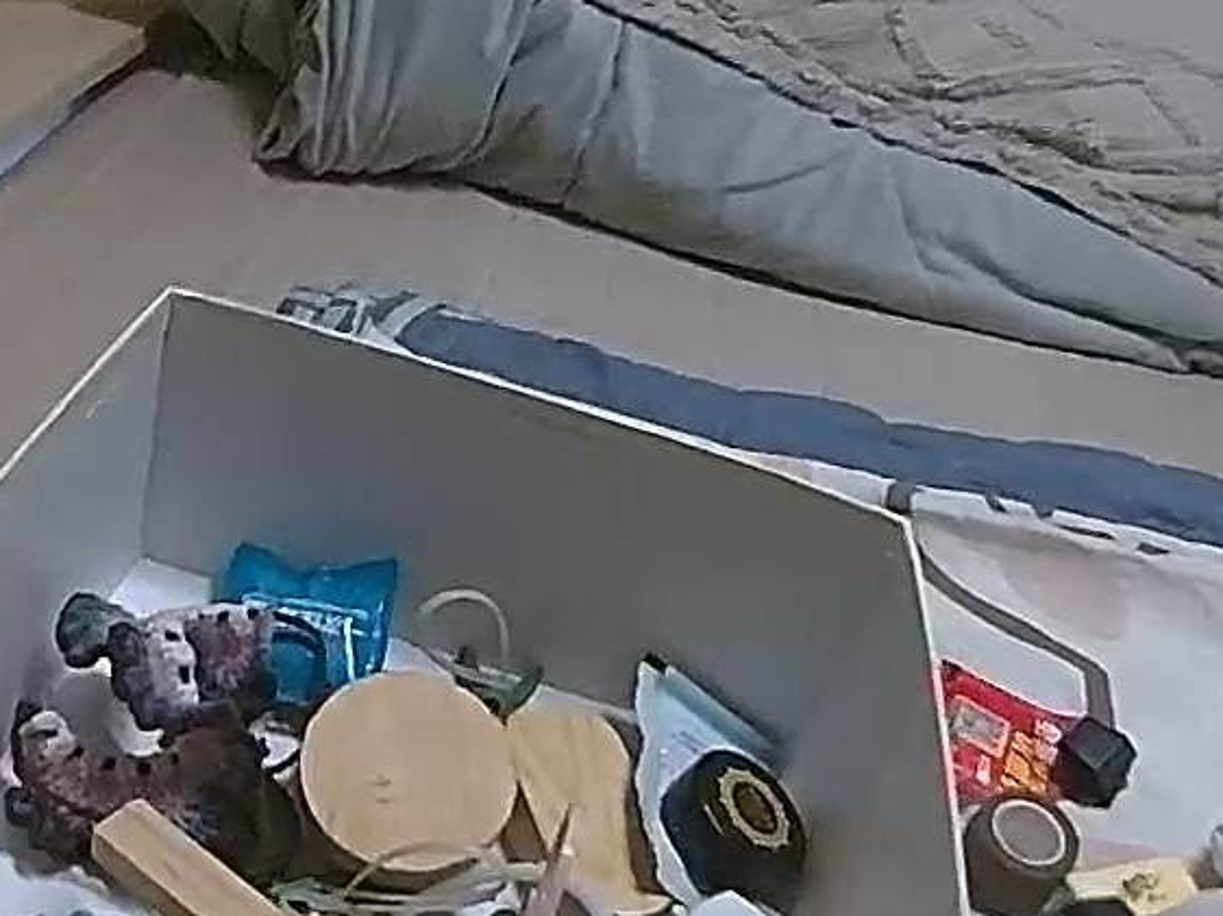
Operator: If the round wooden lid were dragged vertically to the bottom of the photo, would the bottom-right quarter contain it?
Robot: no
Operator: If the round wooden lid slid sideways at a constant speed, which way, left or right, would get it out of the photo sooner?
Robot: left
